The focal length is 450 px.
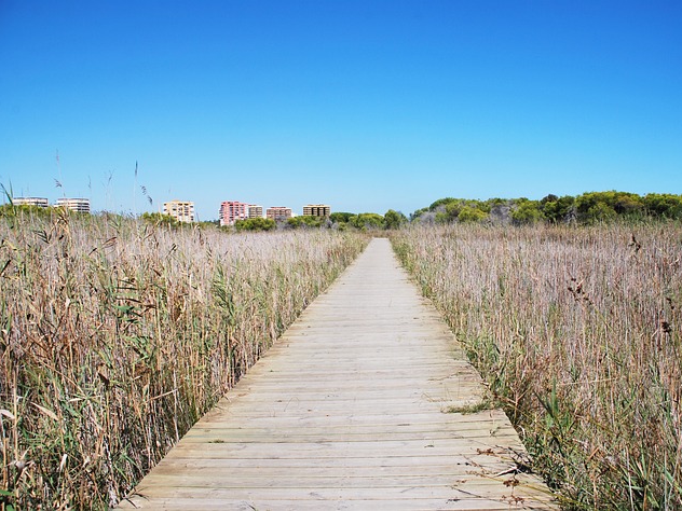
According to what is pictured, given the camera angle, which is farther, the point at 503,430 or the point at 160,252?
the point at 160,252

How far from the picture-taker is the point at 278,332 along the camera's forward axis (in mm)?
5971

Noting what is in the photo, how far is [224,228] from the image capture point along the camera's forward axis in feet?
28.5

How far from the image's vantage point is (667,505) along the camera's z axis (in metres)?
1.54

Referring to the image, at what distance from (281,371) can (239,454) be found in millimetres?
1569

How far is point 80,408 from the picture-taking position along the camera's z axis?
2.13m

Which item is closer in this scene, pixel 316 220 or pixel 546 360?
pixel 546 360

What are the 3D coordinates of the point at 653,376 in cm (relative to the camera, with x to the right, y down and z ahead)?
(140, 55, 202)

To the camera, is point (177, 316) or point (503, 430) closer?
point (503, 430)

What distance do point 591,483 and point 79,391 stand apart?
2461 millimetres

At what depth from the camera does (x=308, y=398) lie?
329 centimetres

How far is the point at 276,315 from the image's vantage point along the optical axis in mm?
6103

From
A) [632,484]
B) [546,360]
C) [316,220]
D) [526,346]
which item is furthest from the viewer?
[316,220]

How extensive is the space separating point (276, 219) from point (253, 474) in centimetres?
4654

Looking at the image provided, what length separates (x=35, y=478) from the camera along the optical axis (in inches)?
78.2

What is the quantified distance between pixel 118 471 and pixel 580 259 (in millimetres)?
6425

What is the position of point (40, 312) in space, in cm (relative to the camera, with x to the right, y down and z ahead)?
(-173, 33, 260)

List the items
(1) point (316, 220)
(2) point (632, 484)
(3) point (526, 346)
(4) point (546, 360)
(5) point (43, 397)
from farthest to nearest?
(1) point (316, 220) → (3) point (526, 346) → (4) point (546, 360) → (5) point (43, 397) → (2) point (632, 484)

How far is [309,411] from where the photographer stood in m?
3.03

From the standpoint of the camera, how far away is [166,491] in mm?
2041

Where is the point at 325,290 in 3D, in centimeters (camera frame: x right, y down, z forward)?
(-31, 70, 899)

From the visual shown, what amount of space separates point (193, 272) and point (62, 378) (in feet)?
5.26

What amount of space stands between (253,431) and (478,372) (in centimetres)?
190
